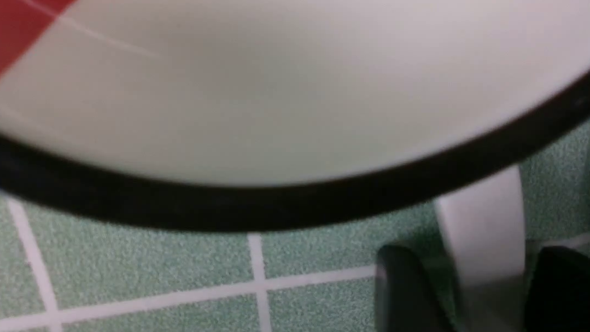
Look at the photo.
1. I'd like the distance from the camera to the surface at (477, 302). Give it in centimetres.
The camera is 10.9 centimetres from the surface at (477, 302).
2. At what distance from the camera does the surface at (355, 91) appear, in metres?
Roughly 0.058 metres from the viewpoint.
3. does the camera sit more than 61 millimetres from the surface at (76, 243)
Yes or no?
yes
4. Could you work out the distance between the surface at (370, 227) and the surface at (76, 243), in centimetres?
Just about 6.6 centimetres.
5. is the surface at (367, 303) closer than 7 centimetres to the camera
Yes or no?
no
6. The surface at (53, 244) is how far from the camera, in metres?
I'd say 0.107 metres.
